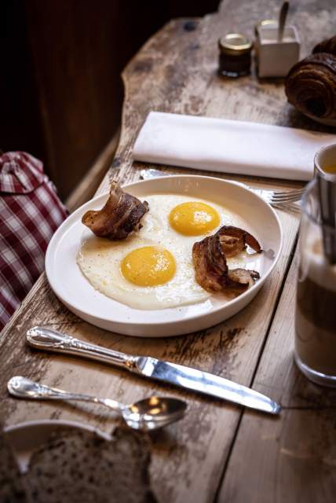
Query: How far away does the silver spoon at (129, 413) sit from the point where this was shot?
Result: 25.1 inches.
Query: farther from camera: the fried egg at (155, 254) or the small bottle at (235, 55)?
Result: The small bottle.
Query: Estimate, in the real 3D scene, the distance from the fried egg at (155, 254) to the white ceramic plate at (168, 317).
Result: 3.0 inches.
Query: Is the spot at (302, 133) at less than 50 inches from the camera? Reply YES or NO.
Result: YES.
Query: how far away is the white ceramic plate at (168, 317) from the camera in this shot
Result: 27.5 inches.
